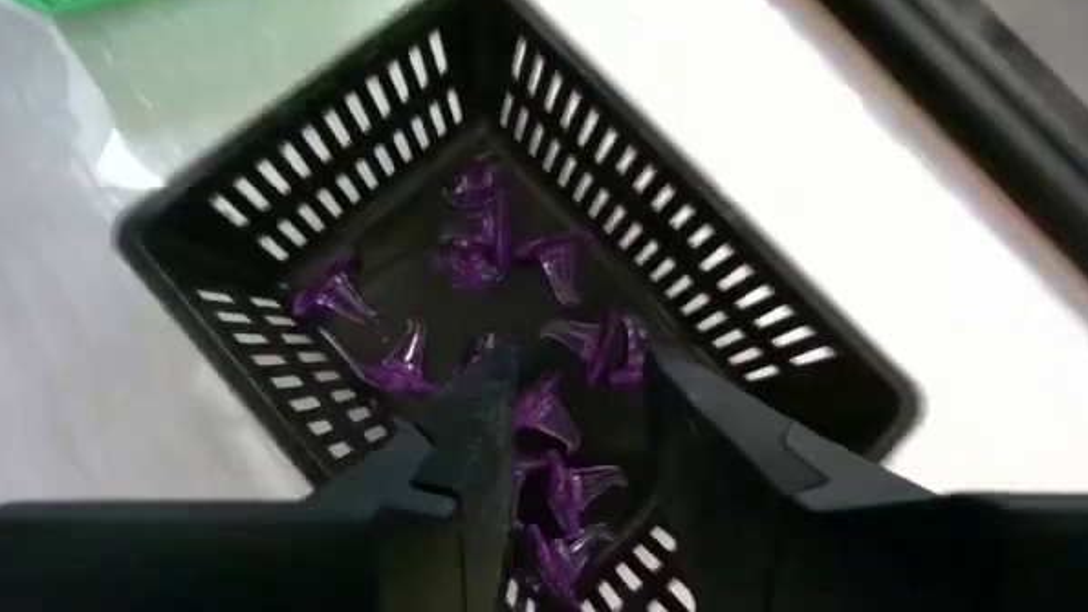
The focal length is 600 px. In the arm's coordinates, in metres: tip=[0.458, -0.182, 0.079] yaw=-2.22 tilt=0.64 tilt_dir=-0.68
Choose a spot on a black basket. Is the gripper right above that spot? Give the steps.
Black basket: at (724, 255)
Where the gripper would land: (567, 405)
Error right in the picture ≈ 0.038 m
Error up in the picture ≈ 0.035 m
Picture right, in the arm's axes = (cos(yaw), sin(yaw)) = (cos(-2.22), sin(-2.22)) = (-0.605, -0.797)
Picture up, in the arm's axes = (-sin(yaw), cos(yaw)) = (0.797, -0.605)
Move = error right × picture right + error up × picture up = 0.038 × (-0.605, -0.797) + 0.035 × (0.797, -0.605) = (0.005, -0.051) m
New position = tip + move = (0.458, -0.182) + (0.005, -0.051) = (0.463, -0.233) m
Distance to move = √(0.005² + (-0.051)²) = 0.051 m
Lined up (within 0.02 m)? 0.051 ≥ 0.02, so no
